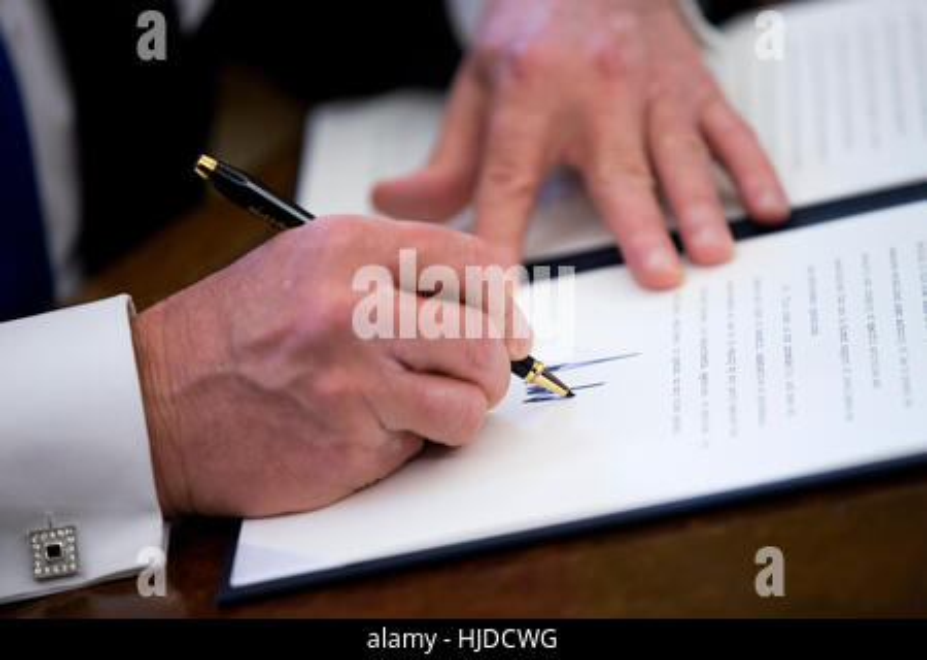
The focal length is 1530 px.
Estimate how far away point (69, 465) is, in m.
0.439
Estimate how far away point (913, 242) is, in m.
0.472
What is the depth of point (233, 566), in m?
0.422
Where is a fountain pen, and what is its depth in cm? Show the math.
Location: (299, 217)
Opposite edges: (196, 163), (571, 394)
Apparent span = √((571 - 196)² + (394 - 163)²) = 440 px
Actual span ≈ 13.3 cm
Depth = focal length · actual span / apparent span = 1530 · 13.3 / 440 = 46.2 cm
